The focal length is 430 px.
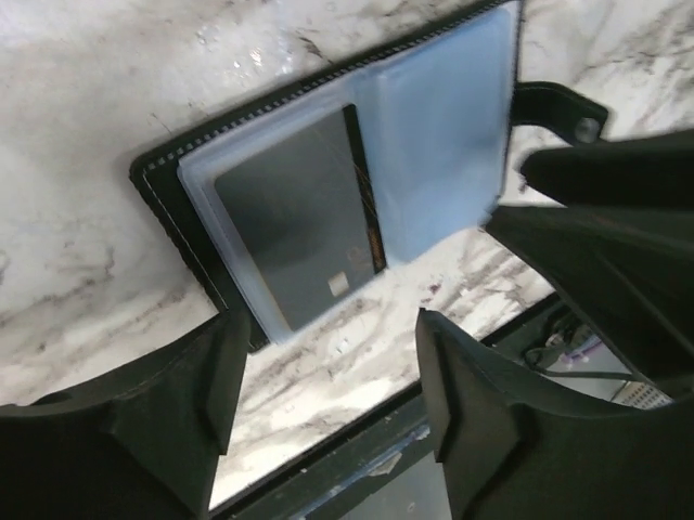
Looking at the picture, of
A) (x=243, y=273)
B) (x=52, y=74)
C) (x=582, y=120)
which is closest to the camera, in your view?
(x=52, y=74)

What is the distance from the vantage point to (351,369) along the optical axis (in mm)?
259

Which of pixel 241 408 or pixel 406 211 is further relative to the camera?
pixel 241 408

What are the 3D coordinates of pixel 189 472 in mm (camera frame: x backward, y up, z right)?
(-95, -47, -37)

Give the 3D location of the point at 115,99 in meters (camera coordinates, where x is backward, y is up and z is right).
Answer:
(-0.112, 0.044, -0.063)

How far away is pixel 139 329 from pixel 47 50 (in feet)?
0.314

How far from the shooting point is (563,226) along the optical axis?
0.133m

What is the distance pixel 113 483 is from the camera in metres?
0.066

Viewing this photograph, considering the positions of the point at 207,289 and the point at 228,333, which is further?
the point at 207,289

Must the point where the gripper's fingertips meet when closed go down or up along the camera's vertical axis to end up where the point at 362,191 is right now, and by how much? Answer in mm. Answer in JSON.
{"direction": "up", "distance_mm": 47}

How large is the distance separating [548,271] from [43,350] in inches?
6.93

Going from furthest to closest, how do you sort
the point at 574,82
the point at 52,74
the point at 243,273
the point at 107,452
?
the point at 574,82 > the point at 243,273 > the point at 52,74 > the point at 107,452

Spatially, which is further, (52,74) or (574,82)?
(574,82)

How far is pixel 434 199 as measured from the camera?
0.630 ft

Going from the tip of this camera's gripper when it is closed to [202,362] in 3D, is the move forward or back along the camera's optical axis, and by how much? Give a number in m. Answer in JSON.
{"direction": "back", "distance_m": 0.046}

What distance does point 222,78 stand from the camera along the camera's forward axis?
0.124 m

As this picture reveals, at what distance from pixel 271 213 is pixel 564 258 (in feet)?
0.328

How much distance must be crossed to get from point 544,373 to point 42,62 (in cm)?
52.3

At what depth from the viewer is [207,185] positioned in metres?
0.128

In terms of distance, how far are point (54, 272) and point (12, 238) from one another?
0.015m

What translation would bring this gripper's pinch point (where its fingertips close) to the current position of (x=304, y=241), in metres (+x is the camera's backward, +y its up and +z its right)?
(-0.012, 0.028, -0.011)

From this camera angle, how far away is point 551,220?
135 millimetres

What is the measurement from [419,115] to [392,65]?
0.077 feet

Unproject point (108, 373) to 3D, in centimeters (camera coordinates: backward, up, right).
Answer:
(-8.8, -2.3, -5.1)

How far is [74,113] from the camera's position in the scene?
0.109 meters

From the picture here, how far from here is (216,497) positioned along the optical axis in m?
0.258

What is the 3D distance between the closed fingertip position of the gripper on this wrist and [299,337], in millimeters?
69
